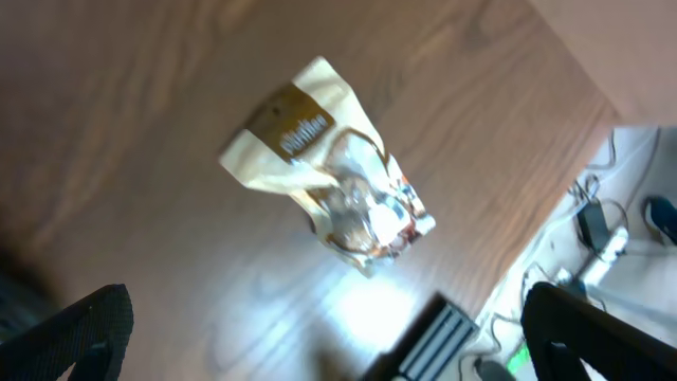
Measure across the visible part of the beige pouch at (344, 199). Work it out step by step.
True span ≈ 22.2 cm
Edge pixels: (265, 99), (392, 259)
Apparent span = sqrt((392 - 265)^2 + (259 - 99)^2) = 204 px
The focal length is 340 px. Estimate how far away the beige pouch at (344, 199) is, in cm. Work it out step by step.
Distance = focal length * true span / apparent span = 340 * 22.2 / 204 = 37.0 cm
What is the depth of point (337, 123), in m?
0.357
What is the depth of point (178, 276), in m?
0.362
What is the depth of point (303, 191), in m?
0.366
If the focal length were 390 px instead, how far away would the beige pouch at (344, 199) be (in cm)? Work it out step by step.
Distance = focal length * true span / apparent span = 390 * 22.2 / 204 = 42.4 cm
